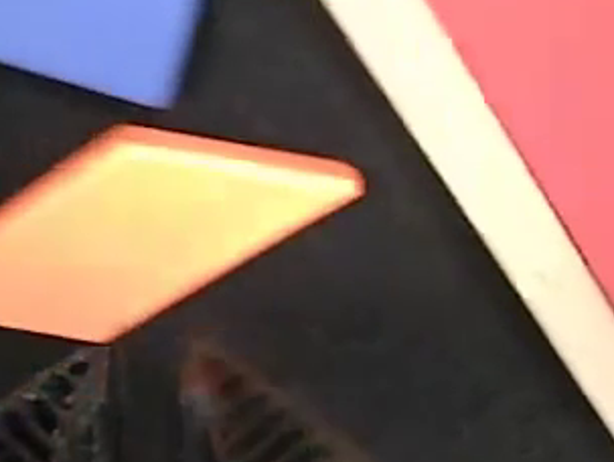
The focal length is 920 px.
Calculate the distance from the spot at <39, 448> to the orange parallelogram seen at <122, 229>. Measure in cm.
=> 4.4 centimeters
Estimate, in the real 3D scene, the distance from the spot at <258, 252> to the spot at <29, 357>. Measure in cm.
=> 4.4 centimeters
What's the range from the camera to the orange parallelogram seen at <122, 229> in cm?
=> 13.9 centimeters
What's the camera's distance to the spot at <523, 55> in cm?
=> 12.9 centimeters
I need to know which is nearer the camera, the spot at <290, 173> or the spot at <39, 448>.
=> the spot at <39, 448>
